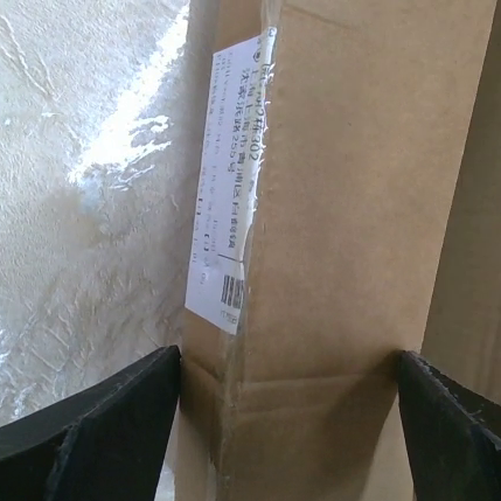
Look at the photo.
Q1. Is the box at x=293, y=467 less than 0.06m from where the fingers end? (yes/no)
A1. Yes.

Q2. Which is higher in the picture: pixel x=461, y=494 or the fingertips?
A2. The fingertips.

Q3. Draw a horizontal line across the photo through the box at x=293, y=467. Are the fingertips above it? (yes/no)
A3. Yes.

